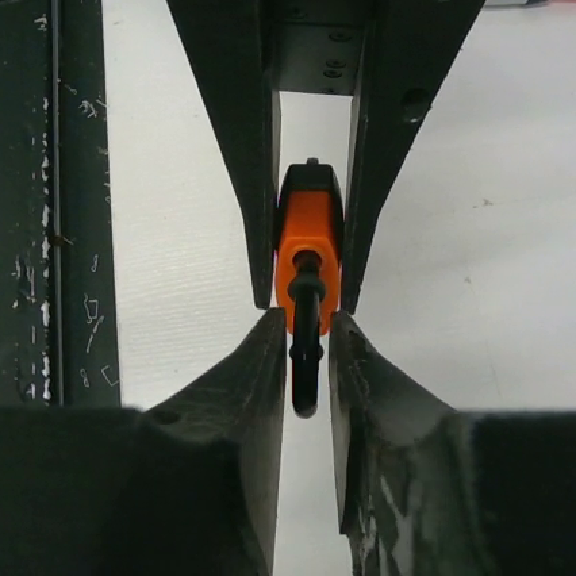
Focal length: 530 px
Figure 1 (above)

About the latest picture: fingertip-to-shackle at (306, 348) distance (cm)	1.5
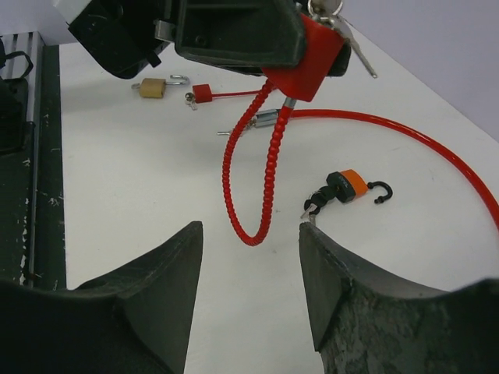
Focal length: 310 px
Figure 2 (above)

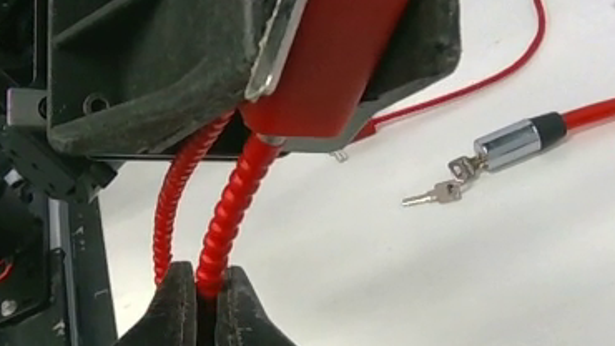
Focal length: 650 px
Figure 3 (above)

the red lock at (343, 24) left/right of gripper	right
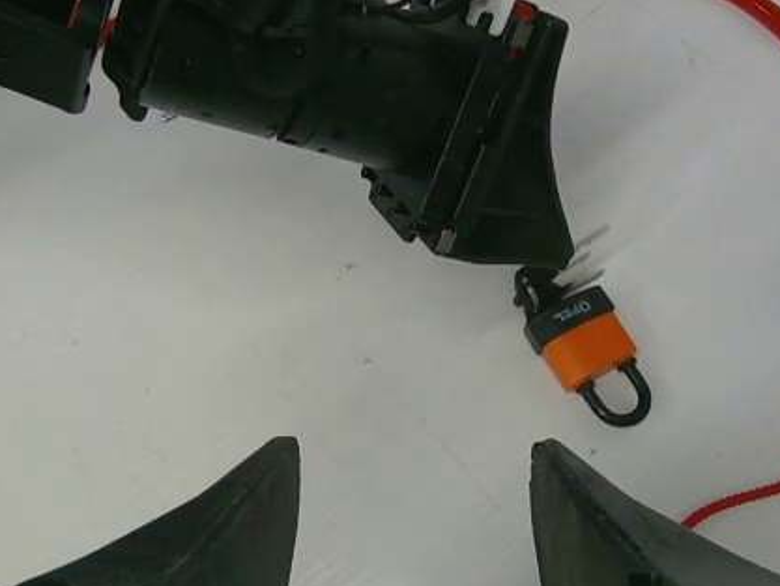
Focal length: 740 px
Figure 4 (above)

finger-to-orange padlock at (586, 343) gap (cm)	24.1
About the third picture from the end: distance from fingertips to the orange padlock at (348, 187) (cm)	30.1
